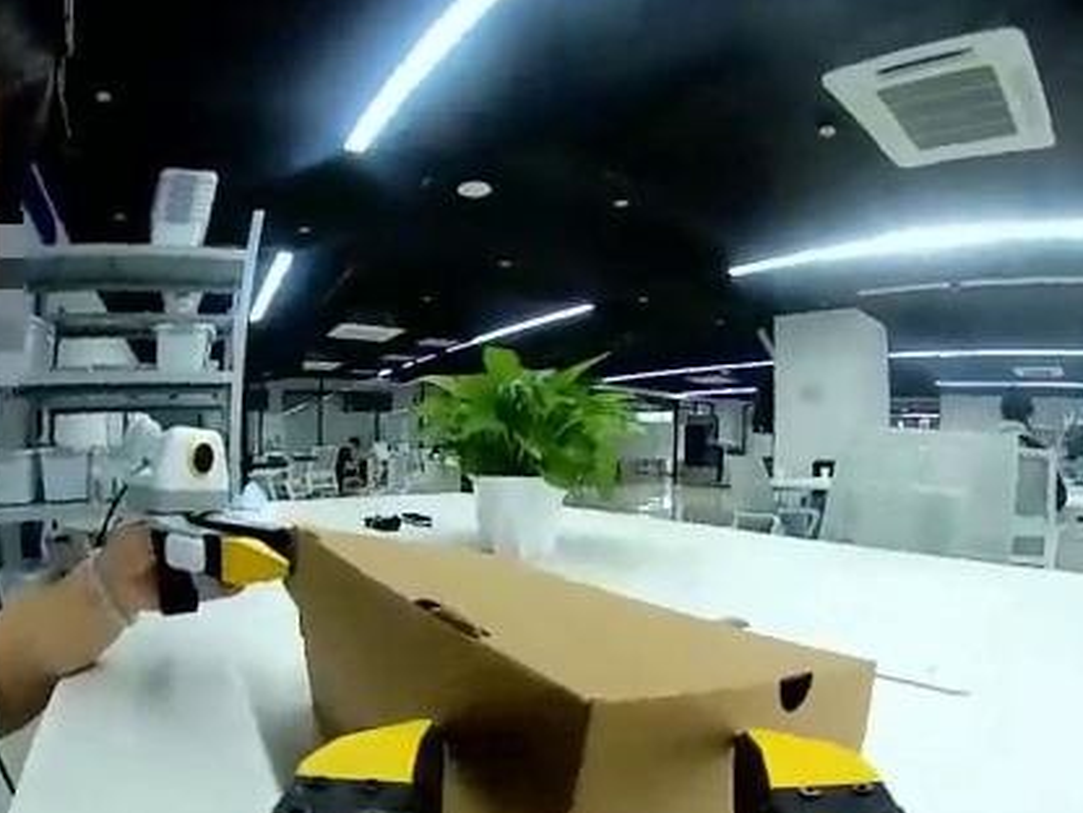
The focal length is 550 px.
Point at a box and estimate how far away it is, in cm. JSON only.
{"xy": [589, 704], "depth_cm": 9.4}
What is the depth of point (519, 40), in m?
1.766
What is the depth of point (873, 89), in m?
1.561
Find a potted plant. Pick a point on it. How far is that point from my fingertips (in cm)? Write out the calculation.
Where the fingertips would meet: pixel (615, 709), depth ≈ 12.8 cm
Potted plant: pixel (532, 436), depth ≈ 83.6 cm
Forward = object depth - fingertip depth = 83.6 - 12.8 = 70.8 cm
Right of the fingertips ≈ -6.9 cm
Down from the fingertips ≈ -13.1 cm
Distance = √(forward² + right² + down²) = √(70.8² + (-6.9)² + (-13.1)²) = 72.3 cm
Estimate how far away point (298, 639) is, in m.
0.446
